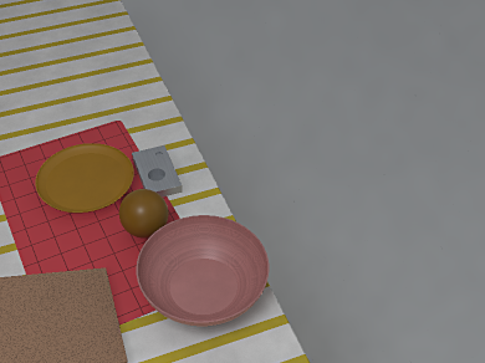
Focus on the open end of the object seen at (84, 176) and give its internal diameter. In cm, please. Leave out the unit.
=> 14.2
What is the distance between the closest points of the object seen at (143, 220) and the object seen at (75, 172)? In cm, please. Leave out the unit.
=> 3.4
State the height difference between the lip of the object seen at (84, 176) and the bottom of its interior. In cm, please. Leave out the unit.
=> 0.9
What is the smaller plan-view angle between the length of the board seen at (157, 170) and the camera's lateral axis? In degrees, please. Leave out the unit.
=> 69
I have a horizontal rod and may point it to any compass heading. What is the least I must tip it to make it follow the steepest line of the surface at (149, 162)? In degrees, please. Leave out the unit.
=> 1
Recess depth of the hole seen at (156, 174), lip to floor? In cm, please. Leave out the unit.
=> 1.4
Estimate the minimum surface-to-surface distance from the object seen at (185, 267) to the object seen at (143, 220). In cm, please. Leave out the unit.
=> 1.4
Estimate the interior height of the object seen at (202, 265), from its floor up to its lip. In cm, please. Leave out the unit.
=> 4.5
